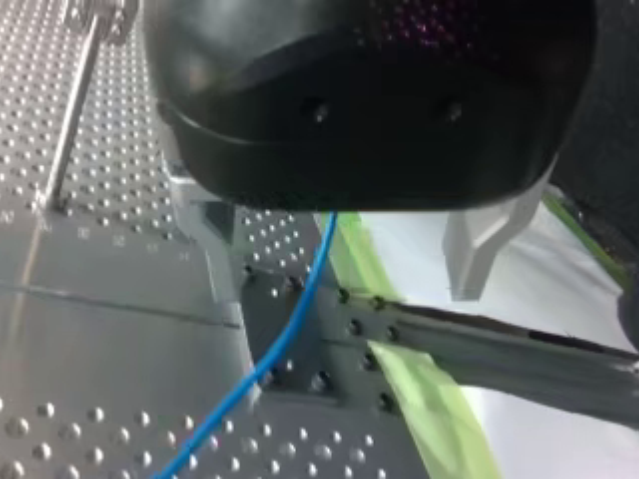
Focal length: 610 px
Give me the depth of point (576, 414). Reply in plain English.
Answer: I'd say 43.7 cm.
Estimate the camera's range to point (568, 424). Reply in plain English.
Answer: Somewhere near 41.9 cm.
What's the camera's distance to point (602, 82)? Reply in plain English.
Answer: Approximately 84.6 cm.
